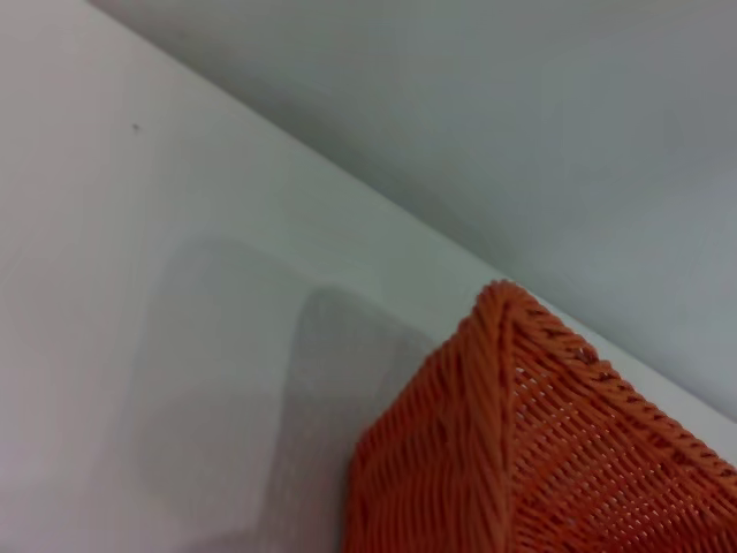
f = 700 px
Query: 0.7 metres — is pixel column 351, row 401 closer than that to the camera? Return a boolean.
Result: True
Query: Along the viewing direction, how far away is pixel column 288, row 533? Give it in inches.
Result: 11 inches.
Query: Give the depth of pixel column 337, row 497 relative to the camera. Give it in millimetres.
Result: 312 millimetres.
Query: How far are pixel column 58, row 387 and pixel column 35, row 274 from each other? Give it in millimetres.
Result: 43 millimetres.
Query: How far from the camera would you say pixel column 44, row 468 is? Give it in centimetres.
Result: 23 centimetres.
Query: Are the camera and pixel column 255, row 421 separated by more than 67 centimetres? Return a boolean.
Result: False
